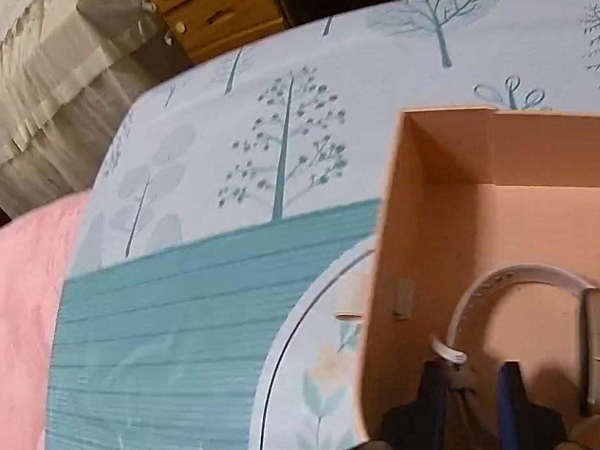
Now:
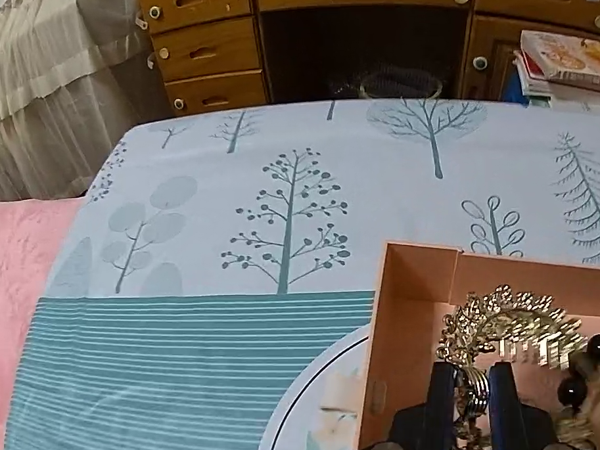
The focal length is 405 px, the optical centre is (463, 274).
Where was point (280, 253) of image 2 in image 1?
[275, 178]
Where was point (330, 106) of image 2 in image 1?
[327, 22]
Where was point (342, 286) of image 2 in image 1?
[340, 199]
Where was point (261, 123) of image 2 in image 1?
[257, 56]
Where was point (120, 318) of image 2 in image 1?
[129, 280]
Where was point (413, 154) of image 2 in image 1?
[417, 49]
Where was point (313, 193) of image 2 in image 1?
[309, 109]
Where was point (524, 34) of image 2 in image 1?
out of view
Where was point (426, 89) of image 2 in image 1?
hidden
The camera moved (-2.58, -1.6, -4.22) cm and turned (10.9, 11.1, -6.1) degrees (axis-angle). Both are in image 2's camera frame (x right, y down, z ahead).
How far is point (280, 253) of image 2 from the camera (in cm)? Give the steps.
In image 1: (275, 178)
Lens distortion: too large to triangulate
Estimated depth: about 22.7 cm
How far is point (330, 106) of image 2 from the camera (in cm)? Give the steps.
In image 1: (327, 22)
Lens distortion: too large to triangulate
Estimated depth: about 31.2 cm
